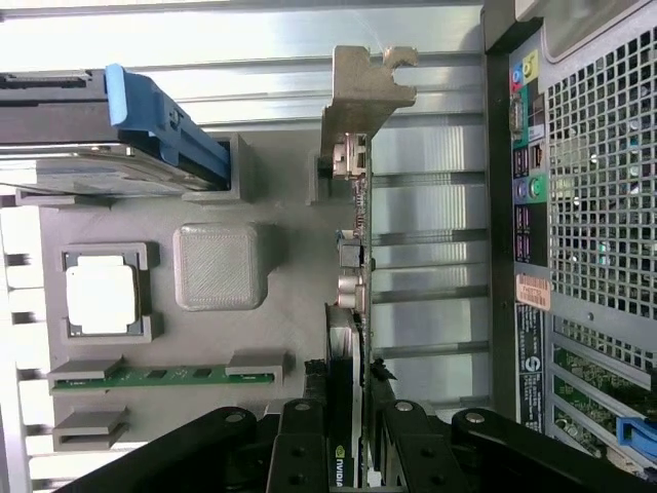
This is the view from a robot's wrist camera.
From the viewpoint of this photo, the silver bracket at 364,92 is 11.0 cm away.
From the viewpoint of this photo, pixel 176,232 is 13.2 cm away.
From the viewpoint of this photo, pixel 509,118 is 25.1 cm away.
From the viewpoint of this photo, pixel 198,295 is 13.1 cm away.
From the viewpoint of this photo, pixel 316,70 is 27.0 cm away.
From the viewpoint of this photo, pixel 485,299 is 28.1 cm away.
